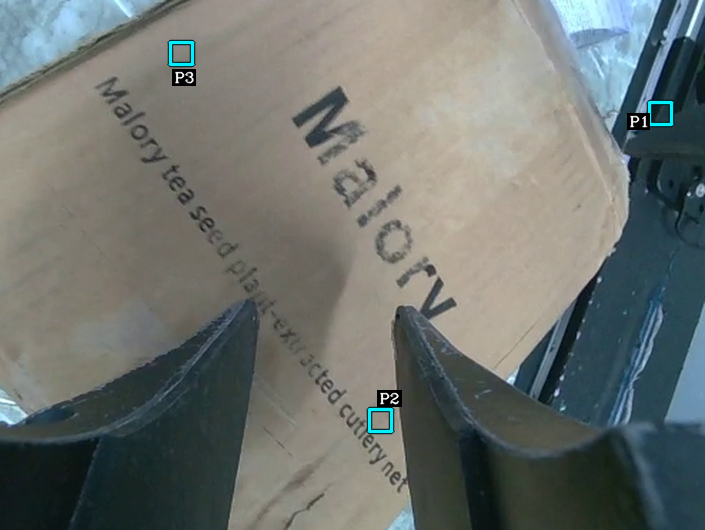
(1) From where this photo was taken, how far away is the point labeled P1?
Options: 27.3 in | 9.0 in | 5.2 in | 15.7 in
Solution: 15.7 in
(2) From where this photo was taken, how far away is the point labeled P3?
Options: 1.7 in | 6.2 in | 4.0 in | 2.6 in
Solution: 6.2 in
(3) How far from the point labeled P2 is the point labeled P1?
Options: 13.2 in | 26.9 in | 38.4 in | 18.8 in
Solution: 13.2 in
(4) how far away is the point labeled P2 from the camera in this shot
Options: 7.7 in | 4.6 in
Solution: 7.7 in
